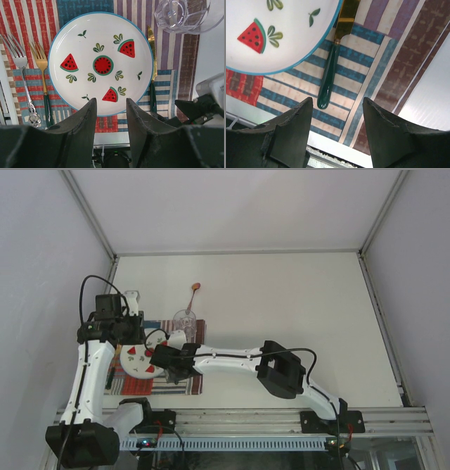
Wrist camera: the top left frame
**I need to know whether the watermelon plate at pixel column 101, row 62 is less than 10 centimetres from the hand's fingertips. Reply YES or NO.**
NO

